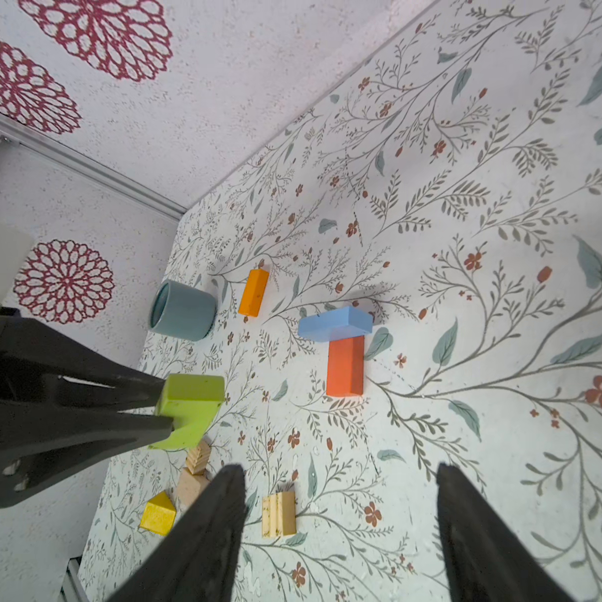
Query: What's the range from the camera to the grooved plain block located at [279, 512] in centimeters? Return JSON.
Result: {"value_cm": 28.2}
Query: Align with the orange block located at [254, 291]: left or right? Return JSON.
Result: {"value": "left"}
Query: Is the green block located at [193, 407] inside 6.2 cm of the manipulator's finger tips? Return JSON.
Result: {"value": false}
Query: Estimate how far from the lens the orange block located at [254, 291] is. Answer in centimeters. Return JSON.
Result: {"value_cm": 43.0}
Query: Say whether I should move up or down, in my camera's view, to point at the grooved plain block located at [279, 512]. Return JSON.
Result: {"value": "down"}
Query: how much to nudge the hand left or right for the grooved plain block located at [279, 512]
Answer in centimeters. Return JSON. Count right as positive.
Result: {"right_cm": -4.9}
